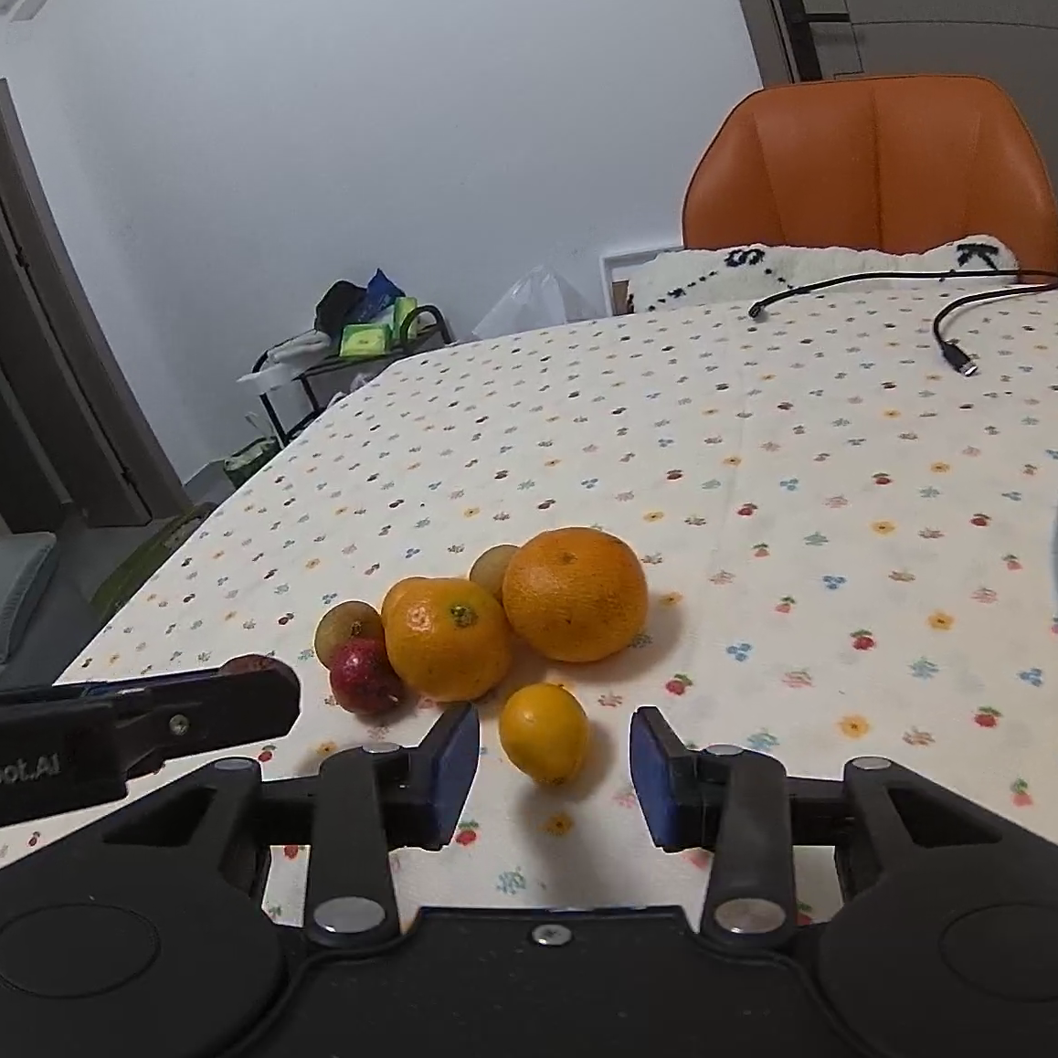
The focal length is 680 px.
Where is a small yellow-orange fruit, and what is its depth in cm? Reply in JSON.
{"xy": [543, 732], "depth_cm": 16.7}
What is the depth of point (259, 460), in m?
2.023
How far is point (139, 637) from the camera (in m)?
0.309
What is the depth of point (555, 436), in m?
0.348
